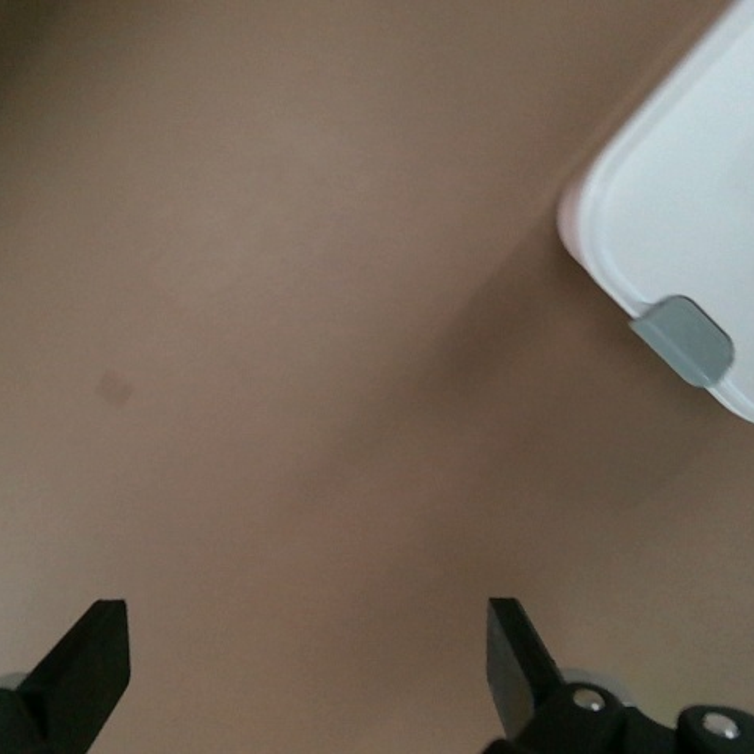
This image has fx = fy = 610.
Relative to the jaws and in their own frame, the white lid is 228 millimetres right, 152 millimetres up and 216 millimetres forward.
